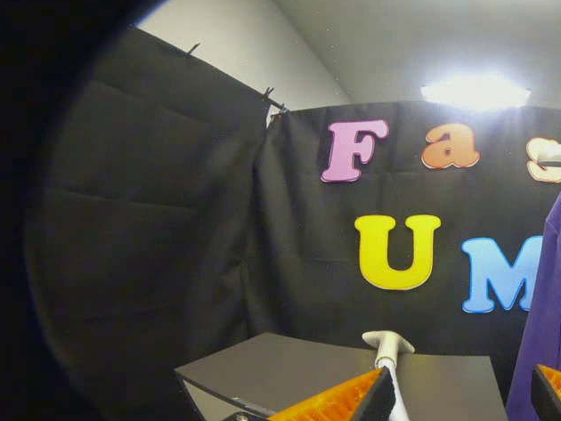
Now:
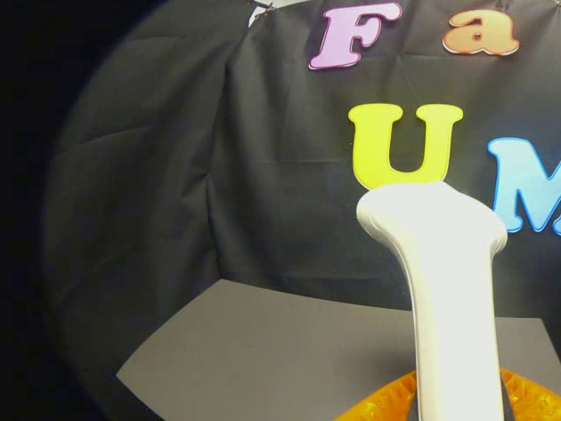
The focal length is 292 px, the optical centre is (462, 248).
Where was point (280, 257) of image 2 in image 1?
[302, 332]
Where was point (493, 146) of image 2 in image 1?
[466, 246]
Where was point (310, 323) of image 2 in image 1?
[331, 359]
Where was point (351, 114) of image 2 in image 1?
[356, 223]
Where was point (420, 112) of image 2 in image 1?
[408, 222]
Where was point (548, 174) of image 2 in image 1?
[511, 264]
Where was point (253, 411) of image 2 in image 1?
[290, 394]
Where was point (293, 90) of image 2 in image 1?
[310, 197]
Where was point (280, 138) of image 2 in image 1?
[302, 238]
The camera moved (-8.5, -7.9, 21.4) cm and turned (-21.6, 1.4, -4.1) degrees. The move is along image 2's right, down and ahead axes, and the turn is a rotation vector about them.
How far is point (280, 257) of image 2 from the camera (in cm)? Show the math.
Match in image 1: (302, 332)
Lens distortion: too large to triangulate
Estimated depth ~ 75.7 cm
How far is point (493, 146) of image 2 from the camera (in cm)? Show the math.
Match in image 1: (466, 246)
Lens distortion: too large to triangulate
Estimated depth ~ 74.7 cm
